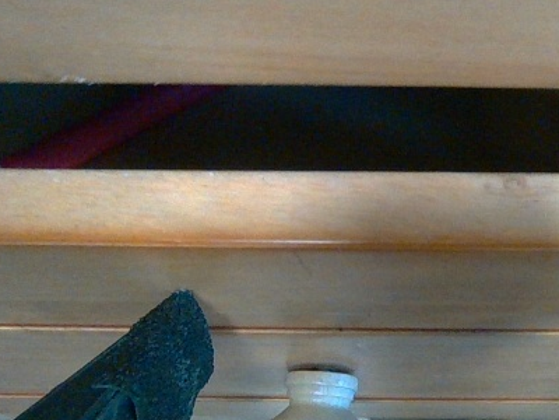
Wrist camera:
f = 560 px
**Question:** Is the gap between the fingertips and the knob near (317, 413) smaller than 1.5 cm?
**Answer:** No.

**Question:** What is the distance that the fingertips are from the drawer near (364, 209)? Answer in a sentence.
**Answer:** Right now, the drawer near (364, 209) is 3.1 cm from the gripper tips.

